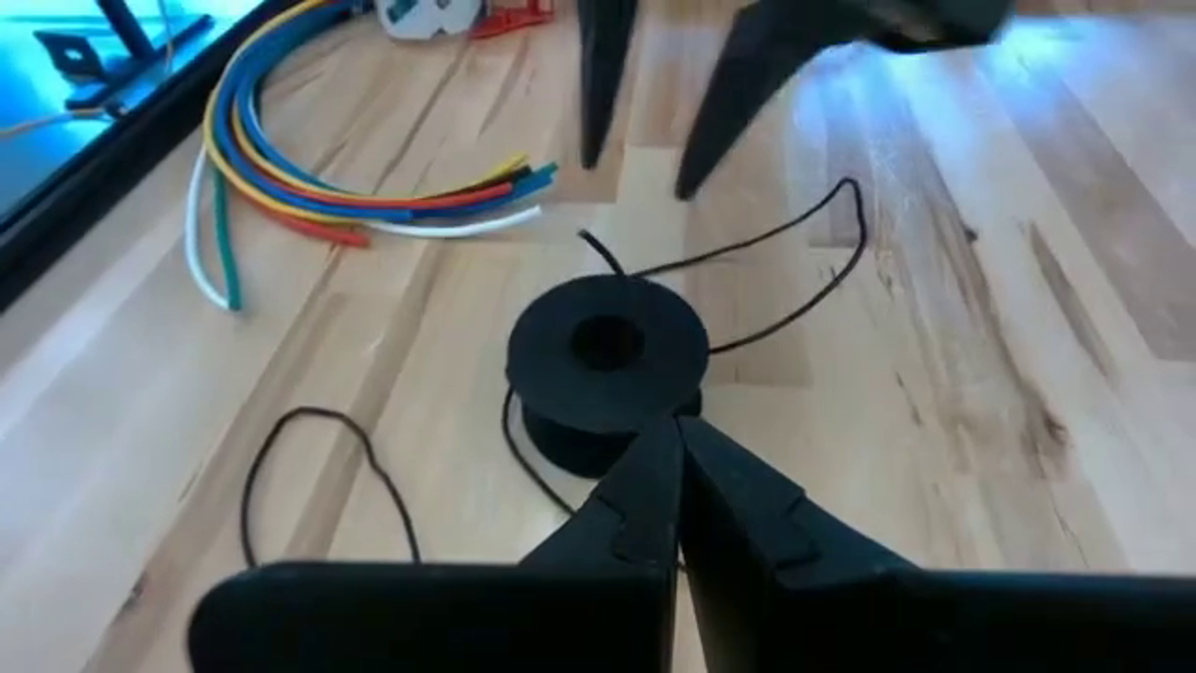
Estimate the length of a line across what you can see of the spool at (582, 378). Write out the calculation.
Actual size ≈ 6.8 cm
Edge pixels: (523, 417), (691, 308)
Size in the image = sqrt((691 - 523)^2 + (417 - 308)^2) = 200 px
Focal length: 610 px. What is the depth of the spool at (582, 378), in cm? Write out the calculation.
Distance from the camera = focal length * actual size / size in the image = 610 * 6.8 / 200 = 20.7 cm
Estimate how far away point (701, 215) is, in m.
0.30
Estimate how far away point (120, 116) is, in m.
0.35
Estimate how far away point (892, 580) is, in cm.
3.5
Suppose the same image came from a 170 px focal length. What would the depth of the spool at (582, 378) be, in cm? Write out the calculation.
Distance from the camera = focal length * actual size / size in the image = 170 * 6.8 / 200 = 5.8 cm
